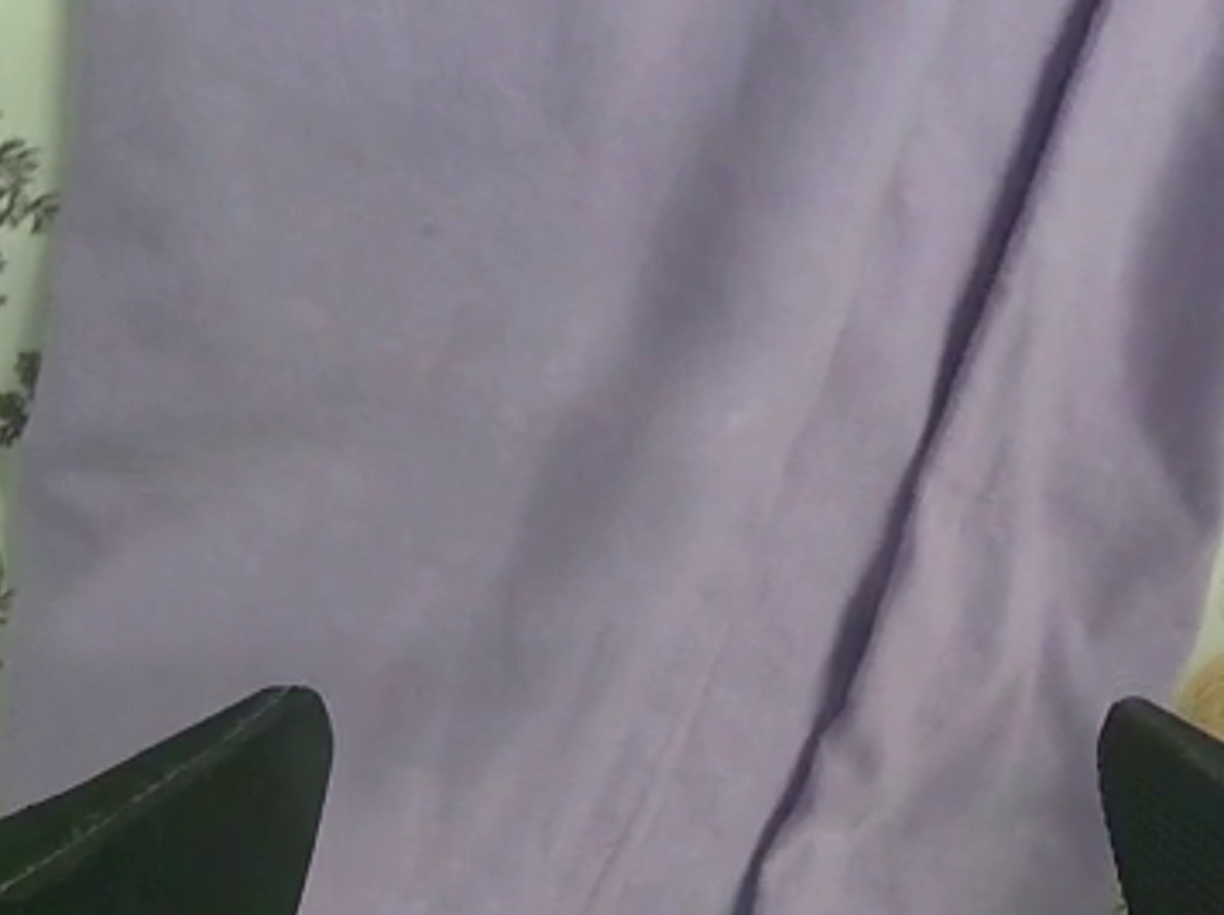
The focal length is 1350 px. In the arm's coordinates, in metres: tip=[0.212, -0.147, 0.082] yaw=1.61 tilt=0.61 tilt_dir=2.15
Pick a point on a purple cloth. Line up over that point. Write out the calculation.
Purple cloth: at (721, 221)
Spot straight below the gripper: (478, 478)
Error right in the picture ≈ 0.039 m
Error up in the picture ≈ 0.032 m
Picture right, in the arm's axes = (cos(yaw), sin(yaw)) = (cos(1.61), sin(1.61)) = (-0.039, 0.999)
Picture up, in the arm's axes = (-sin(yaw), cos(yaw)) = (-0.999, -0.039)
Move = error right × picture right + error up × picture up = 0.039 × (-0.039, 0.999) + 0.032 × (-0.999, -0.039) = (-0.033, 0.038) m
Goal = tip + move = (0.212, -0.147) + (-0.033, 0.038) = (0.179, -0.109) m
Length of the move = √((-0.033)² + 0.038²) = 0.050 m
Lined up before the move (within 0.02 m)? 0.050 ≥ 0.02, so no
